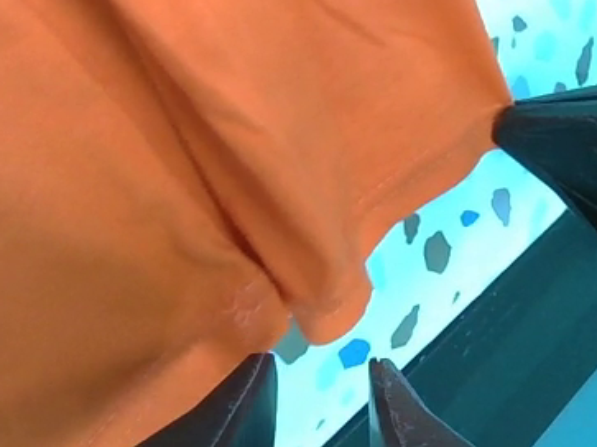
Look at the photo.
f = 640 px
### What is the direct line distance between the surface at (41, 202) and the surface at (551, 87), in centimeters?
20.3 cm

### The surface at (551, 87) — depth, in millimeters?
258 mm

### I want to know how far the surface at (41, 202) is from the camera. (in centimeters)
14.2 cm

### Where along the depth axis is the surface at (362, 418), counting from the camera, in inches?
9.3 in

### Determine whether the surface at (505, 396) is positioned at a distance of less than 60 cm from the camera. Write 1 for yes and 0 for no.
1

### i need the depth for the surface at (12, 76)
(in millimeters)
134 mm

